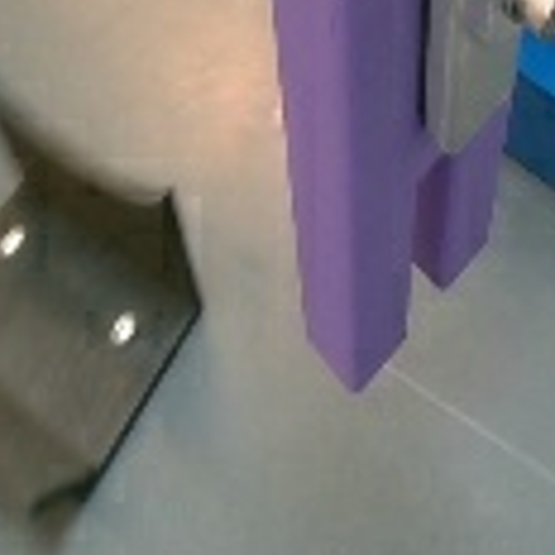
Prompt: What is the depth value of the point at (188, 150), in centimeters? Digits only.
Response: 43.0

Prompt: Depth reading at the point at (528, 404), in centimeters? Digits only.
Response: 34.5

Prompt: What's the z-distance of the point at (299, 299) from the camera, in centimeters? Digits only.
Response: 38.3

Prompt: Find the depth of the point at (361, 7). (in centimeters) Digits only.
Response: 11.7

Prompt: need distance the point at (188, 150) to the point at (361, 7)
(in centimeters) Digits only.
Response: 32.0

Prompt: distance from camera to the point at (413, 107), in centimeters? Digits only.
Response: 14.0

